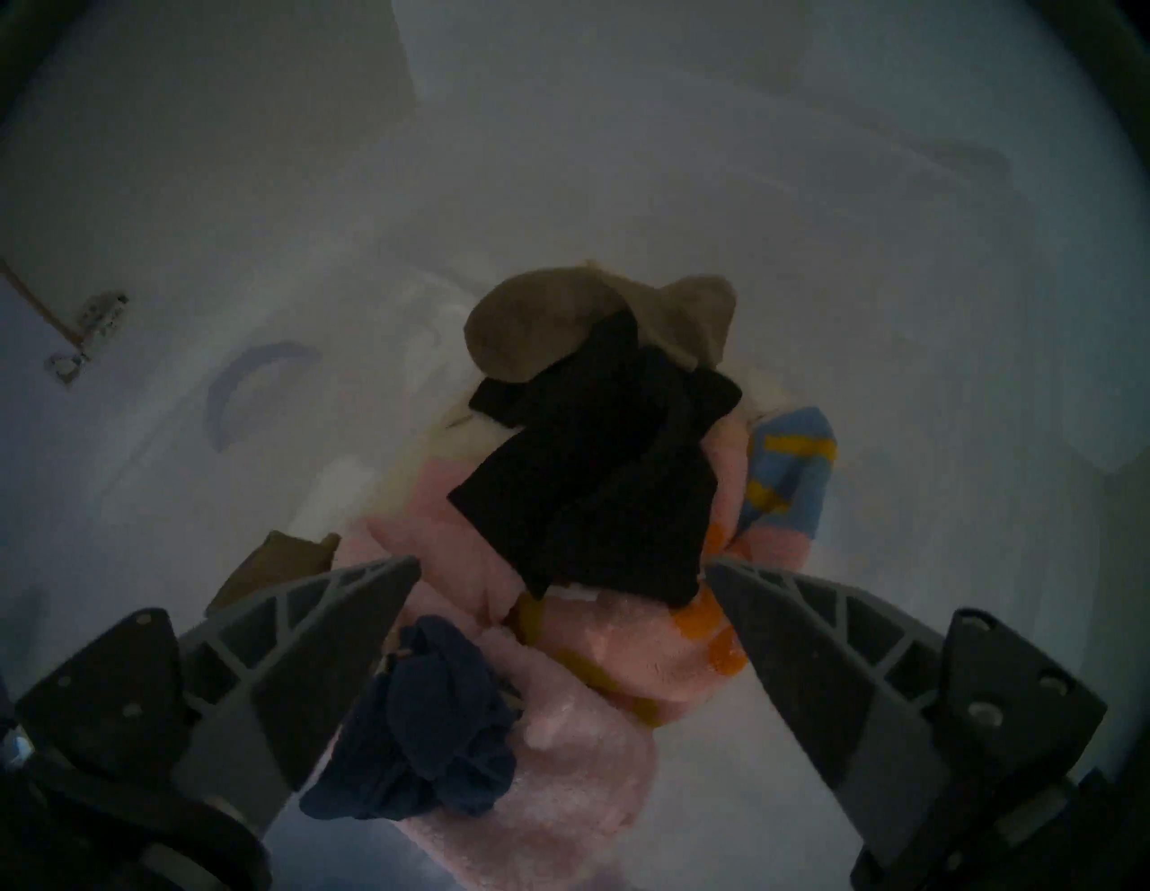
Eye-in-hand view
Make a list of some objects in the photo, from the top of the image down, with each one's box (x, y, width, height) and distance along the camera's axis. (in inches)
translucent plastic bin: [5, 68, 1092, 823], 14.6 in
brown sock: [464, 265, 272, 118], 11.4 in
black cloth: [449, 312, 292, 295], 8.5 in
brown sock: [205, 531, 136, 84], 9.4 in
black cloth: [300, 616, 220, 204], 6.2 in

